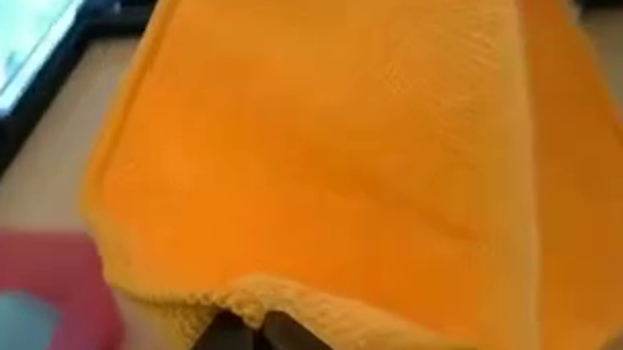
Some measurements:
range to the spot at (17, 160) (m) ... 0.523
nearer of the spot at (37, 199) and the spot at (21, 13) ... spot at (37, 199)
the spot at (123, 35) camera distance (m) ... 0.633
range to the spot at (296, 48) (m) ... 0.149
larger camera distance the spot at (134, 138) or the spot at (298, 338) ... spot at (134, 138)
